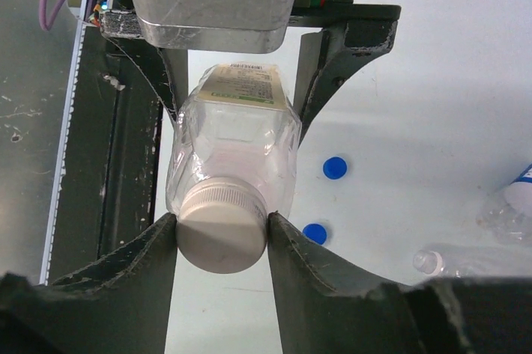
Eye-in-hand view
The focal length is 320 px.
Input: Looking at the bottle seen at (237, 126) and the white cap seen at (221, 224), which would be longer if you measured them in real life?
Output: the bottle
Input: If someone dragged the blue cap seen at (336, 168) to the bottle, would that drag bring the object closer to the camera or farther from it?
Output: closer
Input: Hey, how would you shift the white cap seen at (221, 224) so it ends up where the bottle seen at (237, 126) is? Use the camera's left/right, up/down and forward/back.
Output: 0.8 cm right, 4.7 cm up, 4.0 cm forward
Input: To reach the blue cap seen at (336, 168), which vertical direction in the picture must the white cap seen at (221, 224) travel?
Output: up
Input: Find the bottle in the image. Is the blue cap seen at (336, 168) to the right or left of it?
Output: right
